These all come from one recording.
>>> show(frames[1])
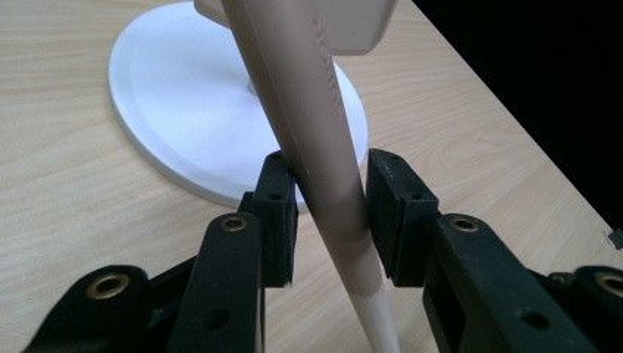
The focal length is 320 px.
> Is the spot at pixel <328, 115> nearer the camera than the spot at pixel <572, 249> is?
yep
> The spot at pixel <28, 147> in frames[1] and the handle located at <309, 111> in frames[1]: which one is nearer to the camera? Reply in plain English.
I'd say the handle located at <309, 111> in frames[1].
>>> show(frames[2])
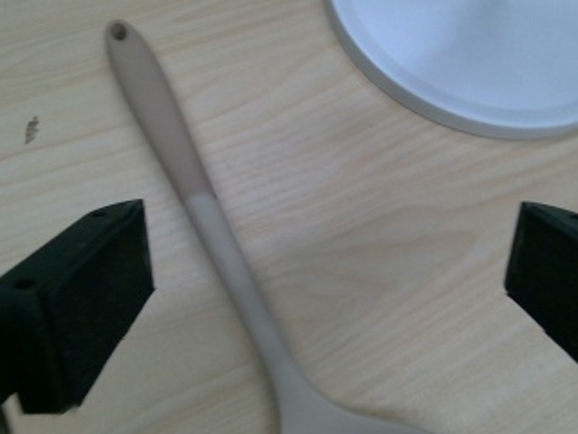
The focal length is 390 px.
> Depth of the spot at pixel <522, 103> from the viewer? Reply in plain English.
Close to 214 mm.
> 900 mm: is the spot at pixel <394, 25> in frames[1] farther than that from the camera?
nope
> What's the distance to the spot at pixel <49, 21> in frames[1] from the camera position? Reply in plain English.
The camera is 222 mm from the spot at pixel <49, 21> in frames[1].
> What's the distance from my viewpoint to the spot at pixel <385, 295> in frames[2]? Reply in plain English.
It's 188 mm away.
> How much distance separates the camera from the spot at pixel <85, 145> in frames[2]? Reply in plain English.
Approximately 206 mm.
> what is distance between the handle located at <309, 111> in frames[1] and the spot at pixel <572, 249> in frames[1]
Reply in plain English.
Roughly 425 mm in a straight line.
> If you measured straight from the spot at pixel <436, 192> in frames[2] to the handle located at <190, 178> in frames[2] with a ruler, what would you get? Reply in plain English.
Approximately 126 mm.
